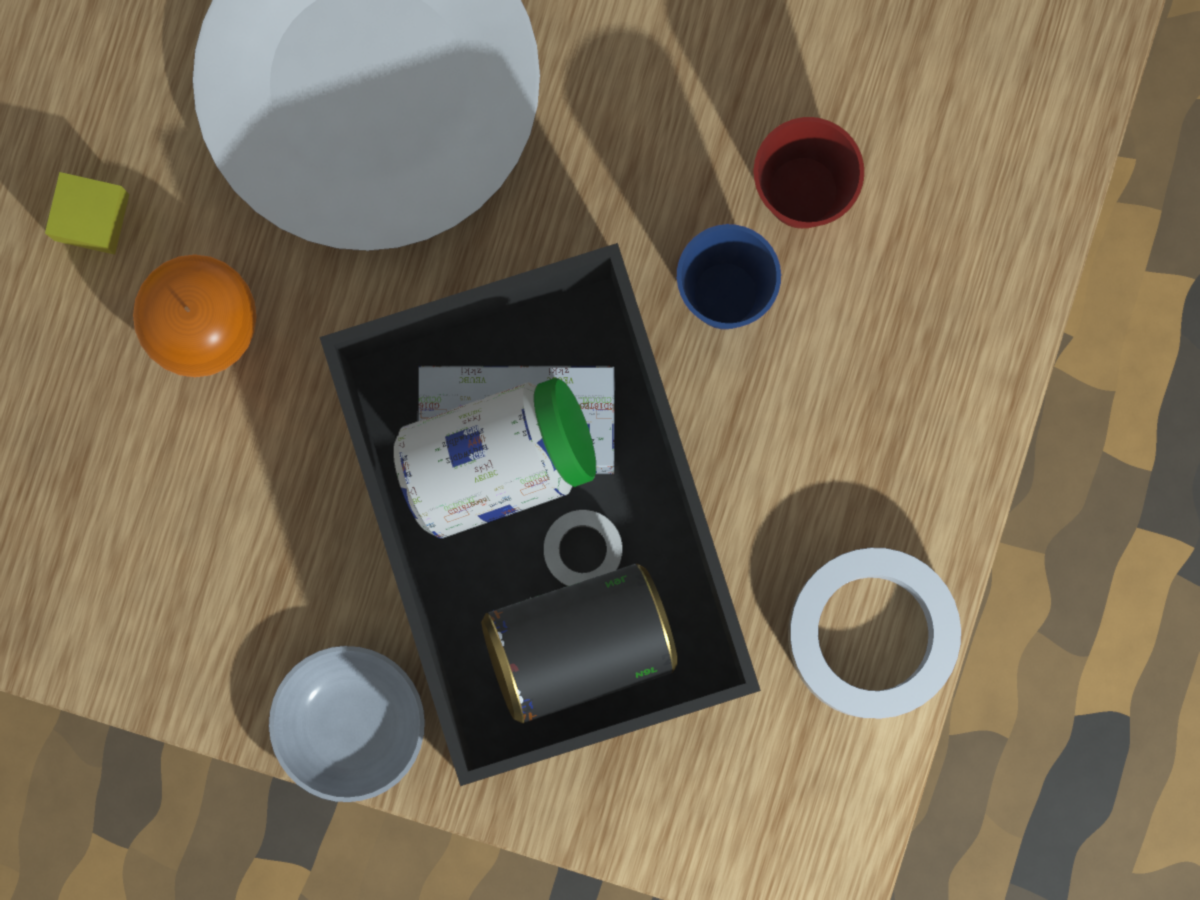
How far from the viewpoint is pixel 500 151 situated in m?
2.543

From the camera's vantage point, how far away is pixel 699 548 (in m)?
2.507

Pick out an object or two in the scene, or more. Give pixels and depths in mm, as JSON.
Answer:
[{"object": "cup", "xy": [808, 172], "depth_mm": 2555}, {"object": "cube", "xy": [87, 213], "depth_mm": 2520}]

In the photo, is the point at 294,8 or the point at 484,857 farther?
the point at 484,857

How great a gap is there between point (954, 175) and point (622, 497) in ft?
1.019

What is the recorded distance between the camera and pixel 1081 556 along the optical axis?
10.390ft

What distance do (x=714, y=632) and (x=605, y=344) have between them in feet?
0.675

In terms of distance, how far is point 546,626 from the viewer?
7.917ft

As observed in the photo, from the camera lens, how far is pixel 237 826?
315.9 cm

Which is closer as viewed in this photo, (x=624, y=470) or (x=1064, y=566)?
(x=624, y=470)

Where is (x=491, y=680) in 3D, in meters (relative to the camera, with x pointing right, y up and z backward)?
(-0.072, -0.153, -2.536)

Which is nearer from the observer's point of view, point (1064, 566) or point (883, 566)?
point (883, 566)

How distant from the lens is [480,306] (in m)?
2.479

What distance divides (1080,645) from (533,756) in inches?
34.16

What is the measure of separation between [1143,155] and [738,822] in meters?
0.899

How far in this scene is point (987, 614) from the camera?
316.5cm

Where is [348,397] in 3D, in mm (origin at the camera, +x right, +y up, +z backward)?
(-160, 33, -2432)

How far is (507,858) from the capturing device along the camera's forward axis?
10.352ft
